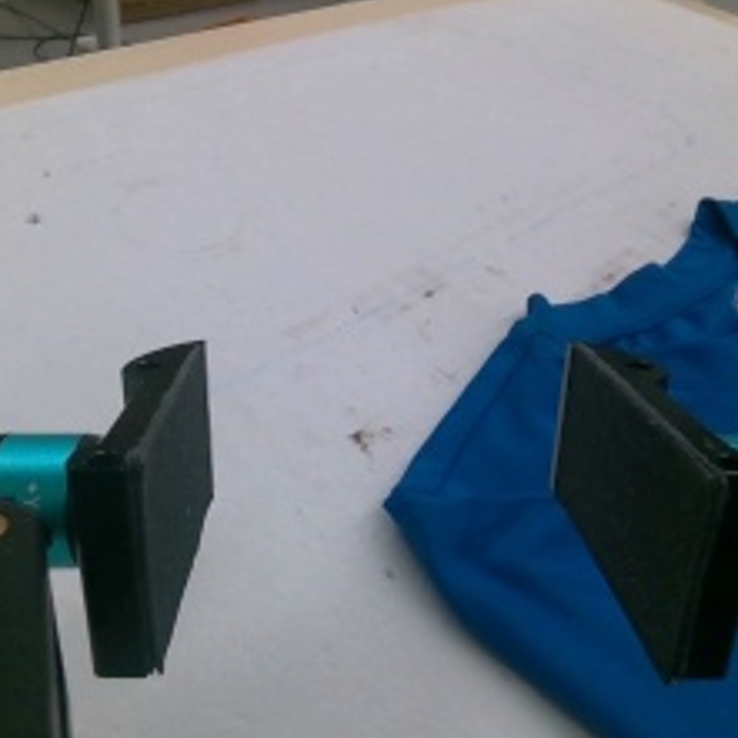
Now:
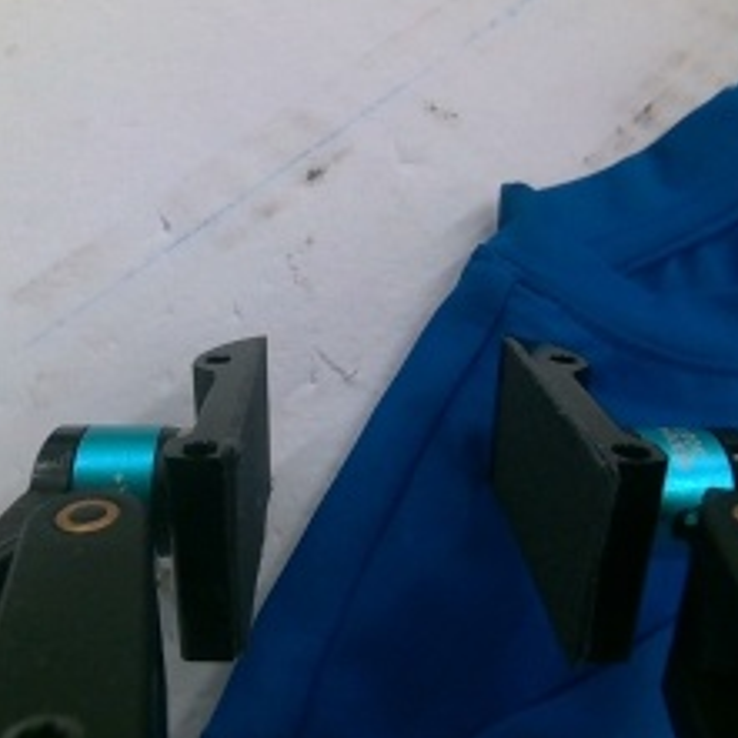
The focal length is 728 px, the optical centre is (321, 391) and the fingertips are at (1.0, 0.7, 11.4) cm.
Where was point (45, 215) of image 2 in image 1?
[295, 302]
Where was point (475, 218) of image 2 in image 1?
[513, 316]
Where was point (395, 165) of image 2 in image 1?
[470, 292]
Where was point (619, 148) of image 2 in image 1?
[593, 291]
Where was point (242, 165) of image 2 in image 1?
[391, 287]
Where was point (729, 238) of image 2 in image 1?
[655, 332]
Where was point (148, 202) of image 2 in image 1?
[346, 299]
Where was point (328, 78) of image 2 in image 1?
[435, 253]
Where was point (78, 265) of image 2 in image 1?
[313, 323]
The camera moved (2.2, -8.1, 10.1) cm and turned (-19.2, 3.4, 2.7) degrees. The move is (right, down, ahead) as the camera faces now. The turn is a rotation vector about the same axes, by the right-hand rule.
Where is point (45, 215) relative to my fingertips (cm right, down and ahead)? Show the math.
In image 1: (295, 302)
Lens distortion: small
Without the rotation = (295, 302) rotated by (19.2, -3.4, -2.7) degrees = (235, 35)
Shift in x = 235 - 45 = 190 px
Pixels from centre = 235 - 321 = -86 px
Depth = (focal length · move right - pixels from centre · move ahead) / shift = (728 · 2.2 - (-86) · 10.1) / 190 = (1601.6 - (-868.6)) / 190 = 2470.2 / 190 = 13.0 cm
Right of the camera = (x - centre x) · depth / focal length = (45 - 321) · 13.0 / 728 = -4.9 cm
Down from the camera = (y - centre y) · depth / focal length = (215 - 391) · 13.0 / 728 = -3.1 cm
From the fingertips = (right, down, depth) - fingertips = (-4.9, -3.1, 13.0) - (1.0, 0.7, 11.4) = (-5.9, -3.8, 1.6) cm
Is that point where the fingertips would close? no
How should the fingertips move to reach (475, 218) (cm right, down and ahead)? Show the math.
In image 1: (513, 316)
Lens distortion: small
Without the rotation = (513, 316) rotated by (19.2, -3.4, -2.7) degrees = (474, 44)
Shift in y = 44 - 218 = -174 px
Pixels from centre = 44 - 391 = -347 px
Depth = (focal length · move down - pixels from centre · move ahead) / shift = (728 · (-8.1) - (-347) · 10.1) / (-174) = (-5896.8 - (-3504.7)) / (-174) = -2392.1 / (-174) = 13.7 cm
Right of the camera = (x - centre x) · depth / focal length = (475 - 321) · 13.7 / 728 = 2.9 cm
Down from the camera = (y - centre y) · depth / focal length = (218 - 391) · 13.7 / 728 = -3.3 cm
From the fingertips = (right, down, depth) - fingertips = (2.9, -3.3, 13.7) - (1.0, 0.7, 11.4) = (1.9, -4.0, 2.3) cm
Is that point where the fingertips would close? no
